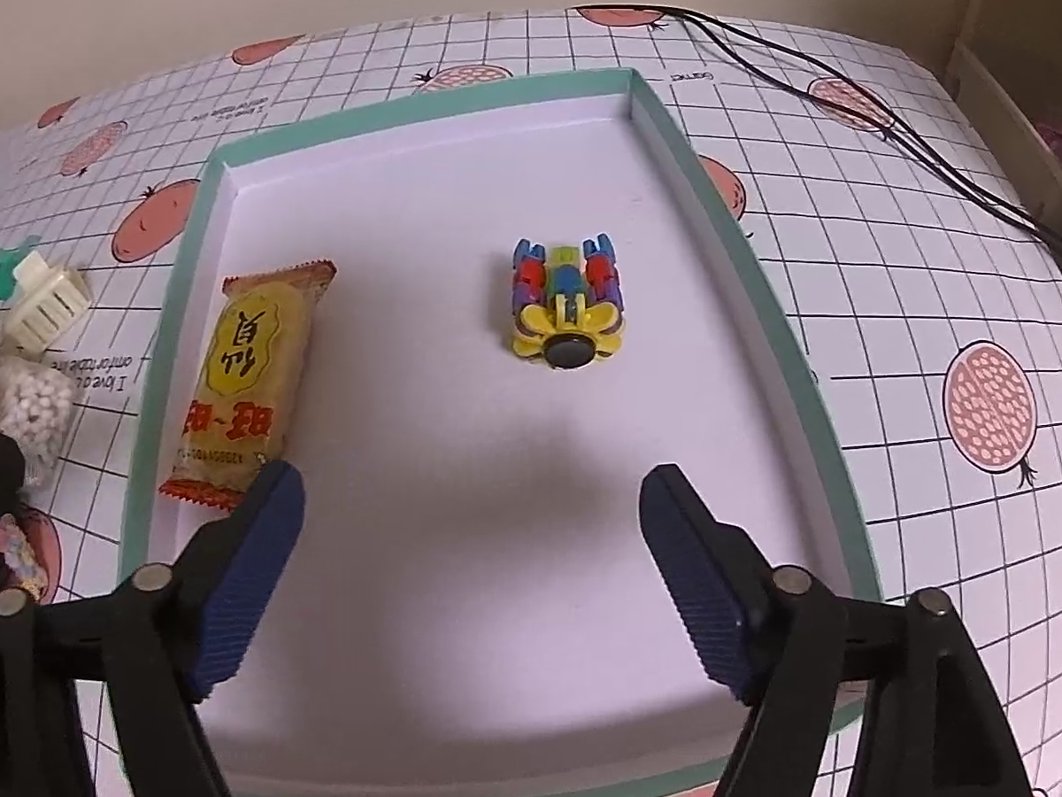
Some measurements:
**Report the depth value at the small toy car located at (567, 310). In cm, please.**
16.4

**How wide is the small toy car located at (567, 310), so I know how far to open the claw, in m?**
0.035

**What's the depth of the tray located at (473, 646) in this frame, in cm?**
14.4

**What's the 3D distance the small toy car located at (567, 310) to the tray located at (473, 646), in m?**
0.108

